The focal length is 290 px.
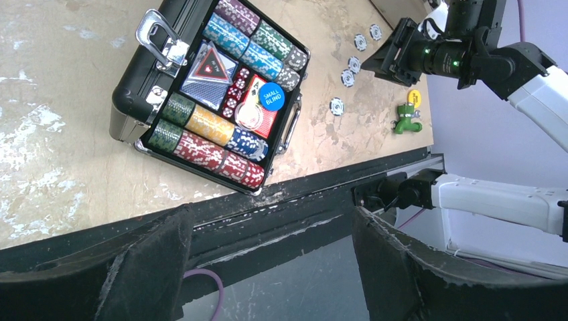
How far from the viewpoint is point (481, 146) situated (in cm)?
76.5

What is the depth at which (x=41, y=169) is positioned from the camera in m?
0.352

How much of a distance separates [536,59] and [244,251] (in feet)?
1.707

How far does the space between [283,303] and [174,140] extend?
36.0cm

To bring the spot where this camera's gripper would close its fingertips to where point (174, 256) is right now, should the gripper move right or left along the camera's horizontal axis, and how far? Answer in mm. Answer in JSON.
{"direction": "left", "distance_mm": 39}

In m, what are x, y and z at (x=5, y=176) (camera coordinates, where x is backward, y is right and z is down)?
(-0.334, -0.332, 0.016)

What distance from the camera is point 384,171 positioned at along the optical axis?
2.373 feet

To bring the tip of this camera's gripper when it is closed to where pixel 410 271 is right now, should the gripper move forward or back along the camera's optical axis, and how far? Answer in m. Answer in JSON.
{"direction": "back", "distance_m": 0.070}

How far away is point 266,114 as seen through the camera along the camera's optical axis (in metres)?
0.500

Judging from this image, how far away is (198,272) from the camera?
0.402 meters

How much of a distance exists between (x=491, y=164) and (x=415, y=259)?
0.839m

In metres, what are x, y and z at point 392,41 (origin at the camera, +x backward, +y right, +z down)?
(-0.519, 0.189, -0.220)

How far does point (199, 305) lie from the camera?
0.451 metres

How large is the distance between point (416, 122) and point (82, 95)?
731mm

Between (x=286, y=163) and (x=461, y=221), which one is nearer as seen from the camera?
(x=286, y=163)

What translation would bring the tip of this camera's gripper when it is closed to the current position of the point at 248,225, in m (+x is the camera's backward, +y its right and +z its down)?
(-0.358, -0.063, 0.086)

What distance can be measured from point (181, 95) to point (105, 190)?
0.167m

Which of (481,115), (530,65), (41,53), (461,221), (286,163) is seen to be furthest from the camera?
(461,221)

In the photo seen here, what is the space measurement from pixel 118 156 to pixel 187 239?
0.328 metres

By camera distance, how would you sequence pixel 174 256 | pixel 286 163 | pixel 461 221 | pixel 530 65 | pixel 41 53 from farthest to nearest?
1. pixel 461 221
2. pixel 286 163
3. pixel 530 65
4. pixel 41 53
5. pixel 174 256

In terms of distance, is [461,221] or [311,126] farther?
[461,221]

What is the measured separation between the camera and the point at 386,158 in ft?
2.390

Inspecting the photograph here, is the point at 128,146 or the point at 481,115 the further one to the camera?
the point at 481,115

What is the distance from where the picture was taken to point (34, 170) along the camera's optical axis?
348 millimetres

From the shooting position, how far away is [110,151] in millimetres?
393

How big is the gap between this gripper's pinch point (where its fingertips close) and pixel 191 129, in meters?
0.310

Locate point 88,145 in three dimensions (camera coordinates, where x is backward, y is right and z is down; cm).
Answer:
(-38.0, -26.6, -2.3)
